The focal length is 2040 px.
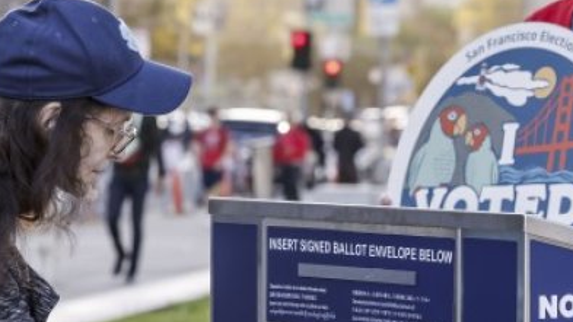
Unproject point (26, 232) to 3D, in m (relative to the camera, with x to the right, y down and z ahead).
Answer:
(-0.45, 0.12, 3.52)

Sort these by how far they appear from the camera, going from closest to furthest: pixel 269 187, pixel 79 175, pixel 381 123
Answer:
1. pixel 79 175
2. pixel 269 187
3. pixel 381 123

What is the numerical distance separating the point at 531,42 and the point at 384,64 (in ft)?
150

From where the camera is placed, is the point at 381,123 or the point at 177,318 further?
the point at 381,123

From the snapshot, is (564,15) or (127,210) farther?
(127,210)

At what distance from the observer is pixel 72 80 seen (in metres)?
3.40

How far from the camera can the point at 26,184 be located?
336 centimetres

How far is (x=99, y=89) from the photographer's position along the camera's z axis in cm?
344

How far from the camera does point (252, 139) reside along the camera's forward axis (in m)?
46.7

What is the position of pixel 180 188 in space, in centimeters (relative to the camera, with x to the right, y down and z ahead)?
(-191, 50, 3658)

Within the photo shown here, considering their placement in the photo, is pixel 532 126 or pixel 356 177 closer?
pixel 532 126

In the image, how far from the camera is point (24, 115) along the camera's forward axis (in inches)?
133

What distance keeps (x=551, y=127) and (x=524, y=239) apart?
869 millimetres

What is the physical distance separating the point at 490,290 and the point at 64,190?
75cm

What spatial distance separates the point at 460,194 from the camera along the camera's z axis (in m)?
4.46

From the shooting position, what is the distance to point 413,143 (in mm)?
4611

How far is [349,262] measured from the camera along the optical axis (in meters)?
3.78

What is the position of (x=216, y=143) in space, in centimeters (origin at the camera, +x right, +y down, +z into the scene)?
(-116, -29, 3395)

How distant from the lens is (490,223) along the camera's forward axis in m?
3.51

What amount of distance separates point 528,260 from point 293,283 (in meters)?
0.60

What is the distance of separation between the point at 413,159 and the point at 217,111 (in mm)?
31680

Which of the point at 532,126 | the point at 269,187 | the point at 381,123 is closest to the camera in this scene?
the point at 532,126

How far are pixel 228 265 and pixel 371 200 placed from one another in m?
2.28
